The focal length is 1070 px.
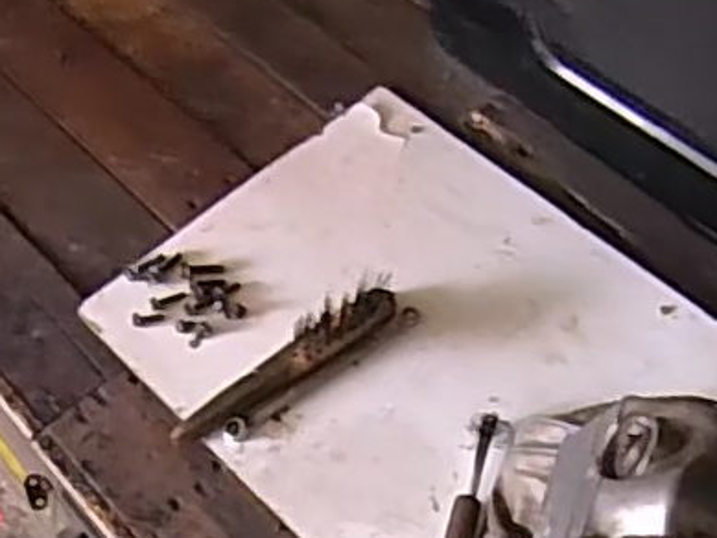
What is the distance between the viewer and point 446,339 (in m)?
0.845

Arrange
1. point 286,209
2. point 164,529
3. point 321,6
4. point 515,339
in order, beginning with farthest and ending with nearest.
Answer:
1. point 321,6
2. point 286,209
3. point 515,339
4. point 164,529

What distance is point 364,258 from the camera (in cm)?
89.9

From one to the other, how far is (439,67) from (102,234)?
1.145ft

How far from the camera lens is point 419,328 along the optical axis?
0.851 meters

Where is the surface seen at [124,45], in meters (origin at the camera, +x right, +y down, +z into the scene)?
(-0.229, -0.218, 1.055)

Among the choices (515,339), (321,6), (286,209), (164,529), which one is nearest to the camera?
(164,529)

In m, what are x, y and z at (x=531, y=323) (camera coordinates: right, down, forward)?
(0.136, 0.044, 0.855)

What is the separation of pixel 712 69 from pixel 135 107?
0.520m

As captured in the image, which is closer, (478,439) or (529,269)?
(478,439)

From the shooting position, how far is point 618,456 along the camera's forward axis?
1.576 feet

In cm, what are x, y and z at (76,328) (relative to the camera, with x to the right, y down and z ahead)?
(-23.2, 4.9, 86.8)

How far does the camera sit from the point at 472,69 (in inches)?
40.11

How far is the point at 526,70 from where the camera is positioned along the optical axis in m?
0.939

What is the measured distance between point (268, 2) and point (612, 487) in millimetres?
733

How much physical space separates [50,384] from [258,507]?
0.203 metres

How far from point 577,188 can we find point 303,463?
36.0 centimetres

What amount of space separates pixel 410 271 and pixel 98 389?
0.885 ft

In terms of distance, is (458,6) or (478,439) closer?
(478,439)

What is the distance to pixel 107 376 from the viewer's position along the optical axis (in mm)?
835

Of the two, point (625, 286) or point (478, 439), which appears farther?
point (625, 286)

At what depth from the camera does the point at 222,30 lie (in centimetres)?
105.9

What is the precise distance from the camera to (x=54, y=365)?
849 millimetres
